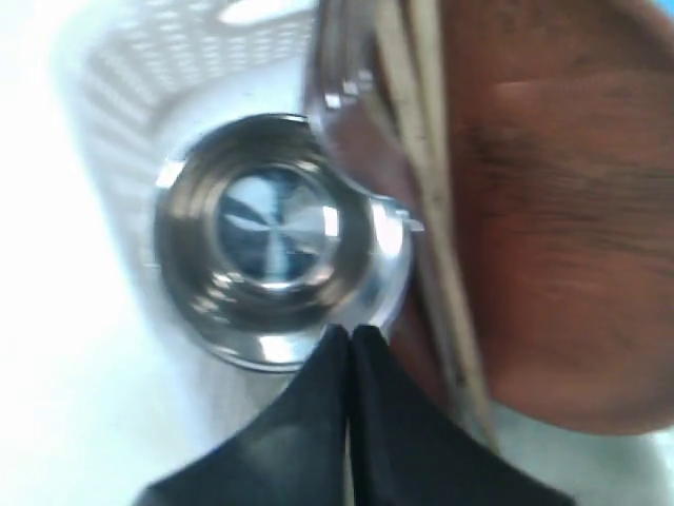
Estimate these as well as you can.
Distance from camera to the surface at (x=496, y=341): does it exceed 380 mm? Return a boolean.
false
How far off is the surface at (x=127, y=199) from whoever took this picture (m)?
~0.202 m
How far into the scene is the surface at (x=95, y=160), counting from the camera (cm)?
~19.9 cm
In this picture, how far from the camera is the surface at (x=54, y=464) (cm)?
~20.2 cm
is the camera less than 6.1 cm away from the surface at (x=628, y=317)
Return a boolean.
false
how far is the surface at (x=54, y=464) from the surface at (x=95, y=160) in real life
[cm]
~11.8 cm
